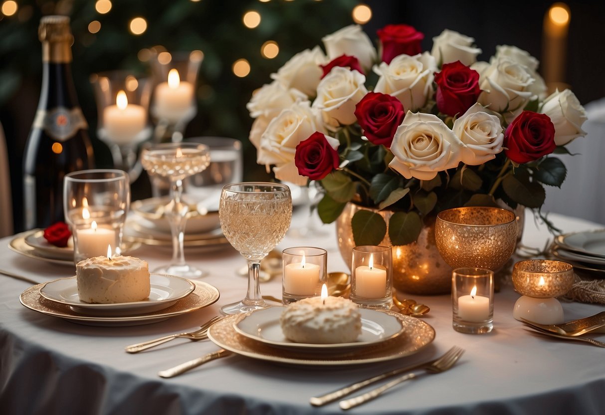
Input: How long is the bouquet of roses at <412, 128> in actual size, in meters? Reply in plain English.
Output: About 0.42 metres.
Input: How long is the coupe champagne glass at <176, 208> in actual size, in meters? Reply in plain English.
Output: About 0.18 metres.
Input: 0.04 metres wide hole, the clear glass votive holder at <96, 210> pass or not
Yes or no?
Output: no
